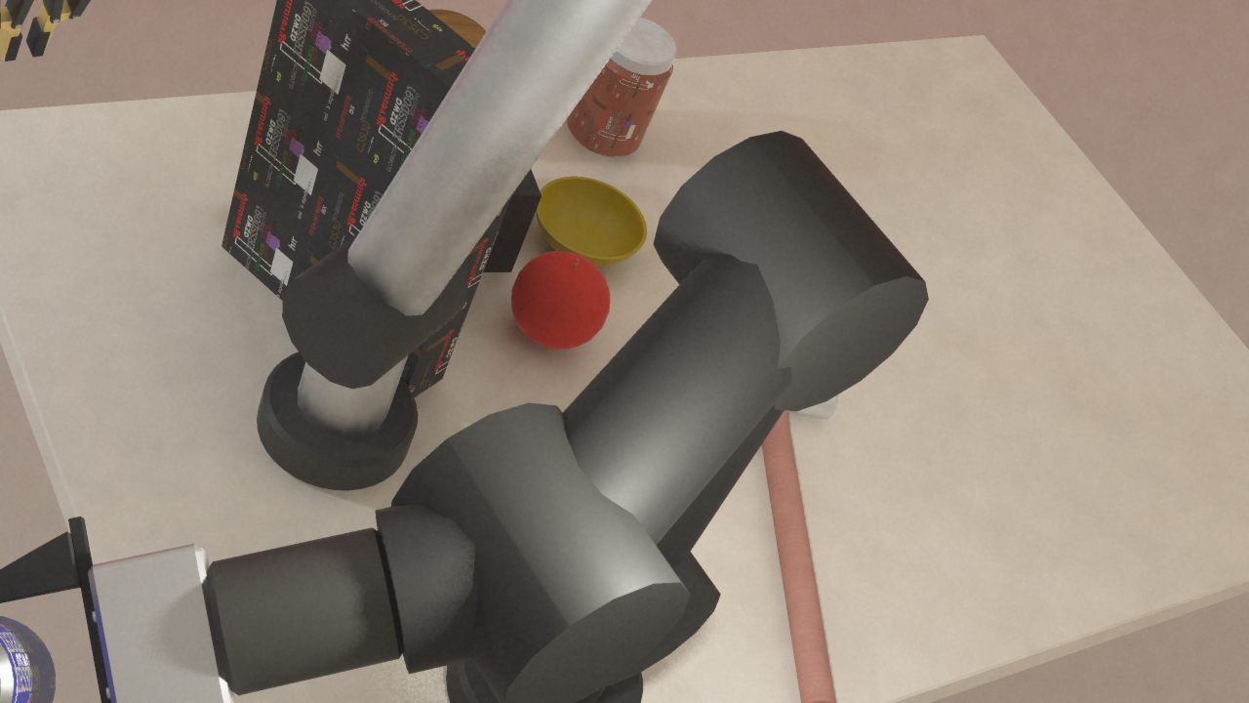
<question>Could you estimate how far the hammer at pixel (798,559) is from the camera in feet? Number only.</question>
<answer>4.3</answer>
<question>Range to the jar at pixel (625,93) in feet? Number only.</question>
<answer>5.1</answer>
<question>Can you tell how far the bowl at pixel (590,220) is from the camera in feet? Number only.</question>
<answer>5.0</answer>
<question>Verify: the point at (302,338) has smaller depth from the camera than the point at (660,20). Return a boolean.</question>
<answer>True</answer>
<question>I need to know if the point at (799,511) is closer than 3 ft to the camera. Return a boolean.</question>
<answer>False</answer>
